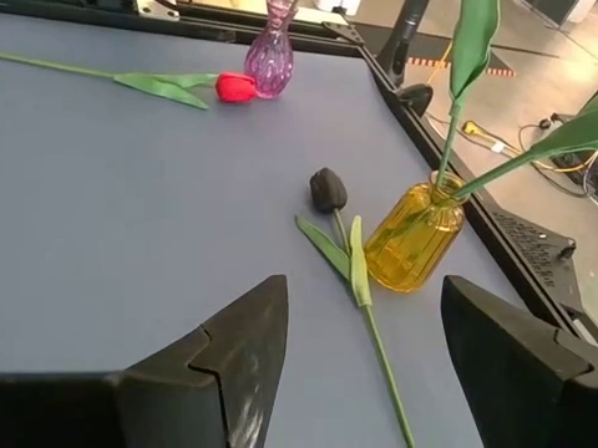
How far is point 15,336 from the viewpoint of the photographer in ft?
0.879

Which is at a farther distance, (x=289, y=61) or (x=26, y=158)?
(x=289, y=61)

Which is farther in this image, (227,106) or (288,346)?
(227,106)

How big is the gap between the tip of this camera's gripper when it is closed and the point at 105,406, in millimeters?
81

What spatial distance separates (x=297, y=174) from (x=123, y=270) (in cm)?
20.3

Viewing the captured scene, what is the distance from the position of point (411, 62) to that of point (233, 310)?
11.030 feet

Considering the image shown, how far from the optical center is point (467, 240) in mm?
442

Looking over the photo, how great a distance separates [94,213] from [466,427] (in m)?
0.343

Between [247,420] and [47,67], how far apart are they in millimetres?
507

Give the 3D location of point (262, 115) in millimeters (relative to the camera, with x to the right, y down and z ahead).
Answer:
(-44, -134, 500)

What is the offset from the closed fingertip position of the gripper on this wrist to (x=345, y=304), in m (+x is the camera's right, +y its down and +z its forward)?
(0.022, 0.050, 0.237)

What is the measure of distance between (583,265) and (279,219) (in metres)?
2.129

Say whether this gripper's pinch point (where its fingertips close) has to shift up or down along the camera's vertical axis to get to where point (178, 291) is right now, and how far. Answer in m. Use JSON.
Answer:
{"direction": "down", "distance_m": 0.033}

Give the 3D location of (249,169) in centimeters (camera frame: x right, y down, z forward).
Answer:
(-5.1, -5.7, 42.8)

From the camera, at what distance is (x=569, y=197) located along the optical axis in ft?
7.680

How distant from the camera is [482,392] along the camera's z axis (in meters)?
0.080

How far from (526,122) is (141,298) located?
3.195 metres

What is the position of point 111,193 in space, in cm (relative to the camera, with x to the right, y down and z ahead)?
(-16.2, -2.6, 36.3)

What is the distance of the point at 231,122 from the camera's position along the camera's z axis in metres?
0.474

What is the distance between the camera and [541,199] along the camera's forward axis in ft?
7.329

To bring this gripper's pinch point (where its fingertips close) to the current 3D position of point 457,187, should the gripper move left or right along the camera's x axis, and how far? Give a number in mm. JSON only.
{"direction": "right", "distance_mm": 110}

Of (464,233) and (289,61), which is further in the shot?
(289,61)

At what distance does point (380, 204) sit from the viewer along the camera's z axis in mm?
444

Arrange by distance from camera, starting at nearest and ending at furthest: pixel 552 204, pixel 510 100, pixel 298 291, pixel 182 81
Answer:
1. pixel 298 291
2. pixel 182 81
3. pixel 552 204
4. pixel 510 100

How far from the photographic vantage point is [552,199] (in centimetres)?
226.7

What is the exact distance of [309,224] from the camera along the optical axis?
15.41 inches

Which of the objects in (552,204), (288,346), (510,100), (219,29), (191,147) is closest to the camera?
(288,346)
